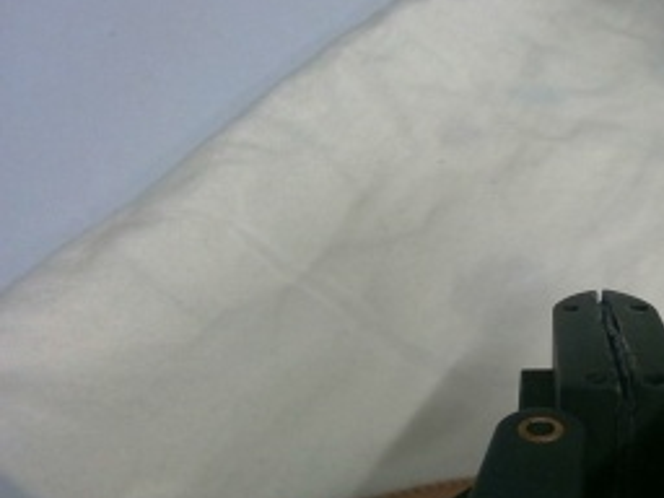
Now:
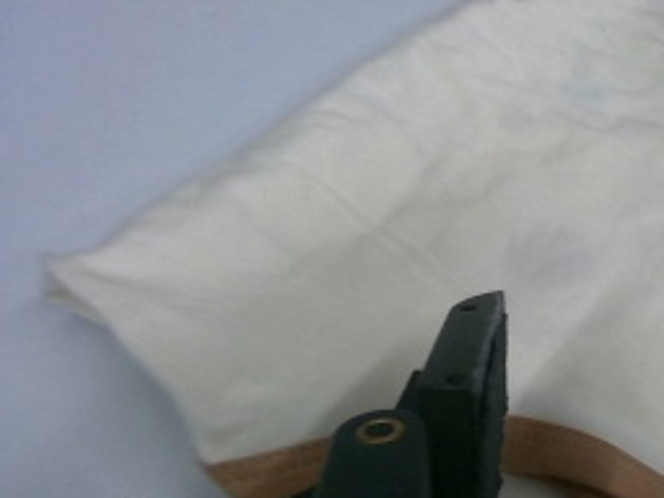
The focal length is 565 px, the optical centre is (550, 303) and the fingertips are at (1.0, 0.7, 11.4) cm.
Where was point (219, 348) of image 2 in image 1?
[112, 443]
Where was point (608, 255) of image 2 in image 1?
[568, 285]
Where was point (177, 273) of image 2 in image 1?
[57, 357]
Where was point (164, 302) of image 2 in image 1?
[38, 398]
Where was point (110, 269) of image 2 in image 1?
out of view
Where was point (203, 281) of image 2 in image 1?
[90, 363]
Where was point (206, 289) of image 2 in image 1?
[94, 372]
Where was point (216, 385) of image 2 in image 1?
[106, 493]
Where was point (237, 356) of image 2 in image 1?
[135, 449]
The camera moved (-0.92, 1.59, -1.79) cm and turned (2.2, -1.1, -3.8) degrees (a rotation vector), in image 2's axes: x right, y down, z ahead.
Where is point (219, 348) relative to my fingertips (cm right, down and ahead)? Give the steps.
Same point in image 1: (112, 443)
Lens distortion: small
With the camera's turn undone = (112, 443) rotated by (-2.2, 1.1, 3.8) degrees = (116, 435)
Shift in x = 116 - 219 = -103 px
Pixels from centre = 116 - 550 = -434 px
Depth = (focal length * move right - pixels from centre * move ahead) / shift = (565 * (-0.92) - (-434) * (-1.79)) / (-103) = (-519.8 - 776.86) / (-103) = -1296.66 / (-103) = 12.6 cm
Right of the camera = (x - centre x) * depth / focal length = (219 - 550) * 12.6 / 565 = -7.4 cm
Down from the camera = (y - centre y) * depth / focal length = (348 - 303) * 12.6 / 565 = 1.0 cm
From the fingertips = (right, down, depth) - fingertips = (-7.4, 1.0, 12.6) - (1.0, 0.7, 11.4) = (-8.4, 0.3, 1.2) cm
Between the fingers? no
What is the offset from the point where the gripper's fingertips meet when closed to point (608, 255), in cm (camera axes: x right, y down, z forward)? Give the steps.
Same point in image 1: (568, 285)
Lens distortion: small
With the camera's turn undone = (568, 285) rotated by (-2.2, 1.1, 3.8) degrees = (579, 308)
Shift in y = 308 - 255 = 53 px
Pixels from centre = 308 - 303 = 5 px
Depth = (focal length * move down - pixels from centre * move ahead) / shift = (565 * 1.59 - 5 * (-1.79)) / 53 = (898.35 - (-8.95)) / 53 = 907.3 / 53 = 17.1 cm
Right of the camera = (x - centre x) * depth / focal length = (608 - 550) * 17.1 / 565 = 1.8 cm
Down from the camera = (y - centre y) * depth / focal length = (255 - 303) * 17.1 / 565 = -1.5 cm
From the fingertips = (right, down, depth) - fingertips = (1.8, -1.5, 17.1) - (1.0, 0.7, 11.4) = (0.8, -2.2, 5.7) cm
Between the fingers? no
